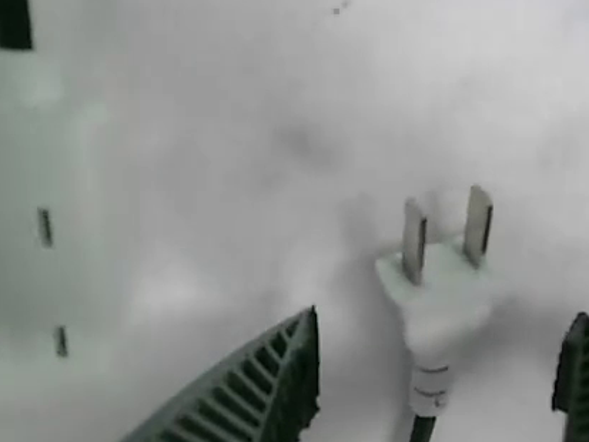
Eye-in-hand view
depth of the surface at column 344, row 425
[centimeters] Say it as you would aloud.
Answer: seventeen centimetres
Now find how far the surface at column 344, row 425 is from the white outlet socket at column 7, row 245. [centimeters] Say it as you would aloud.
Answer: nine centimetres
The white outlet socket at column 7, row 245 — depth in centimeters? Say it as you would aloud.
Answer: fifteen centimetres
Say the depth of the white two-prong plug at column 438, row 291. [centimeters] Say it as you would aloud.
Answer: fourteen centimetres
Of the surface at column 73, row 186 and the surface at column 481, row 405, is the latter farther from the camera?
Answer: yes
